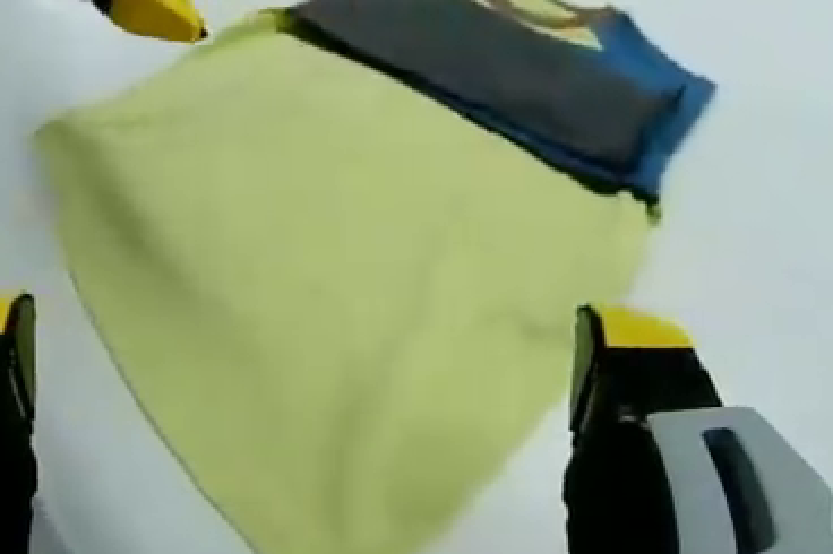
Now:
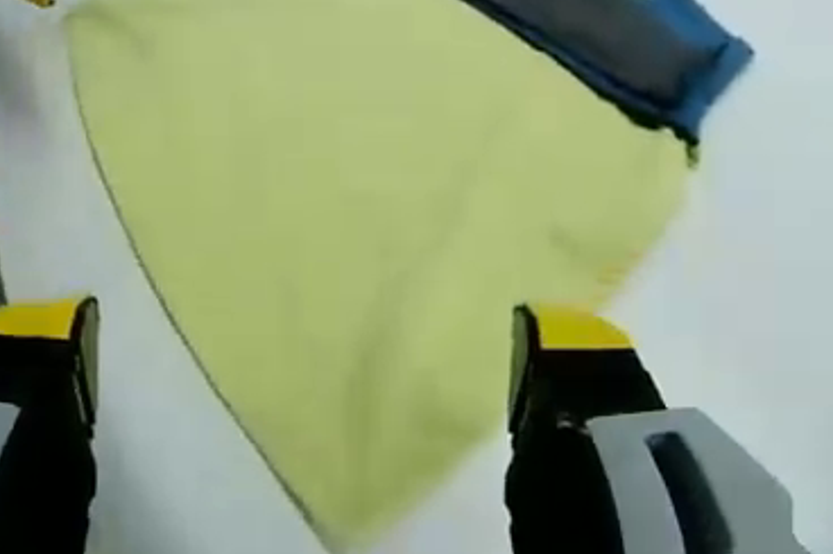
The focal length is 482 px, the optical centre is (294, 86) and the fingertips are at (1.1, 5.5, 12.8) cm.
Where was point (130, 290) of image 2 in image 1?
[115, 403]
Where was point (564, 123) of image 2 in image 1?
[518, 202]
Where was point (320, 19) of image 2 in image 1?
[273, 126]
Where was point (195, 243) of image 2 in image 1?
[170, 358]
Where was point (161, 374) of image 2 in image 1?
[139, 461]
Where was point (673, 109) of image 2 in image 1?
[630, 172]
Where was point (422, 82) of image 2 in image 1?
[373, 181]
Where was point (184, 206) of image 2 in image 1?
[158, 325]
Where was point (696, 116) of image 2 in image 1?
[655, 172]
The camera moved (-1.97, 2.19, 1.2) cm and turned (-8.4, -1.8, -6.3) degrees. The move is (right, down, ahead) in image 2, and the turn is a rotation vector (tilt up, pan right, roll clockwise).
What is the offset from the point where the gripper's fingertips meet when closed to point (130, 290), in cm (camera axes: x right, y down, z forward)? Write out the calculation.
Same point in image 1: (115, 403)
Lens distortion: too large to triangulate
Estimated depth ~ 17.9 cm
Right of the camera ~ -6.8 cm
Down from the camera ~ 8.5 cm
Offset = (right, down, depth) - fingertips = (-6.8, 8.5, 17.9) - (1.1, 5.5, 12.8) = (-7.9, 3.0, 5.1) cm
Between the fingers? no
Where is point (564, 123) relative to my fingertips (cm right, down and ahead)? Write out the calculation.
Same point in image 1: (518, 202)
Lens distortion: too large to triangulate
Estimated depth ~ 21.6 cm
Right of the camera ~ 13.7 cm
Down from the camera ~ 1.8 cm
Offset = (right, down, depth) - fingertips = (13.7, 1.8, 21.6) - (1.1, 5.5, 12.8) = (12.6, -3.7, 8.8) cm
Between the fingers? no
